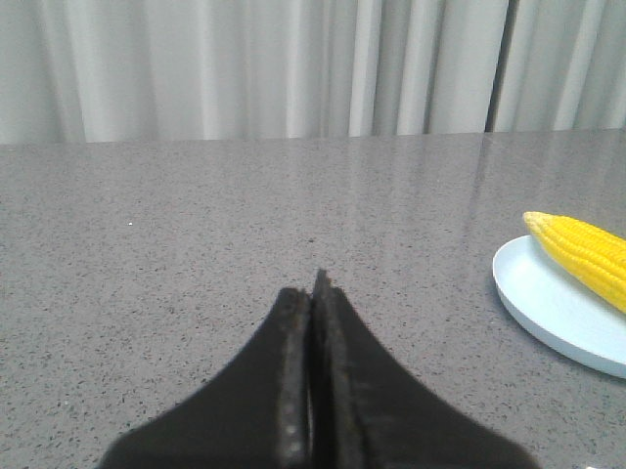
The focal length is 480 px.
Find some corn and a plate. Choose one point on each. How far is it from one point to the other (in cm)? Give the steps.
Corn: at (588, 251), depth ~ 39.4 cm
Plate: at (546, 300), depth ~ 39.6 cm
Difference in the image plane ~ 5.2 cm
Depth difference = 39.6 - 39.4 = 0.2 cm
Total distance = sqrt(difference in the image plane**2 + depth difference**2) = sqrt(5.2**2 + 0.2**2) = 5.2 cm
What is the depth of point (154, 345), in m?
0.34
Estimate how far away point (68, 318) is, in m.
0.36
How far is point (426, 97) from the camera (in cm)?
82.1
